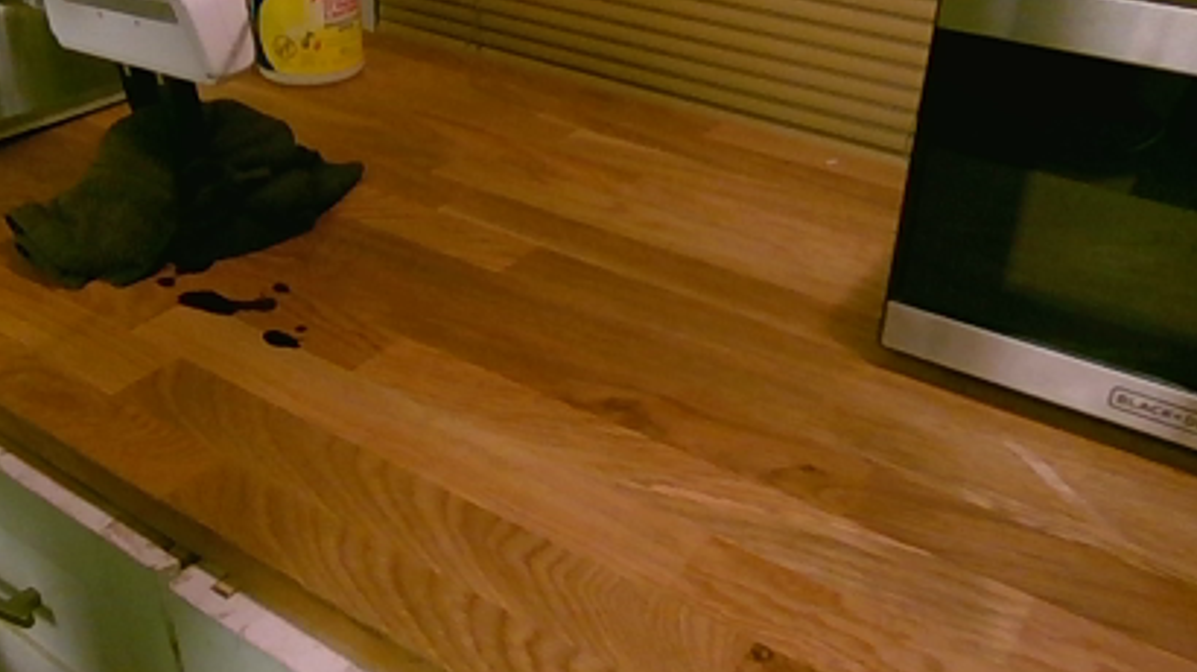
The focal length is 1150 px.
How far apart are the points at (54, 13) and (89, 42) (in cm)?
4.2
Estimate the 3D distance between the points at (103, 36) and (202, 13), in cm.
12.5
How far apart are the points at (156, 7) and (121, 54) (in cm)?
6.7
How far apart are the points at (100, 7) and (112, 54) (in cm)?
3.3
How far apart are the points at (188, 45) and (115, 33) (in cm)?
8.6
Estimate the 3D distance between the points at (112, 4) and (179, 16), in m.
0.083
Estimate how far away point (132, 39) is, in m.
0.786
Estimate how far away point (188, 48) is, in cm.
74.7
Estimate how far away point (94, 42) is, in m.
0.820
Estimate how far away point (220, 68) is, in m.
0.743
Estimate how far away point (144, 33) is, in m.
0.774
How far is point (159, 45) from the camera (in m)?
0.768
